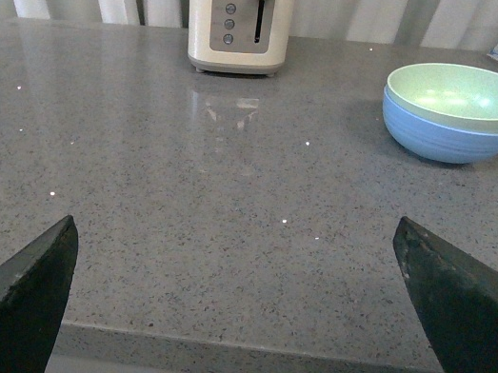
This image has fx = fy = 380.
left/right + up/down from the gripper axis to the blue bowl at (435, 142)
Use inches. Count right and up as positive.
(8.8, -4.2)
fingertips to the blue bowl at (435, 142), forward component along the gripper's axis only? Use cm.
24.2
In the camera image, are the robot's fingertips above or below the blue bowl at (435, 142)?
below
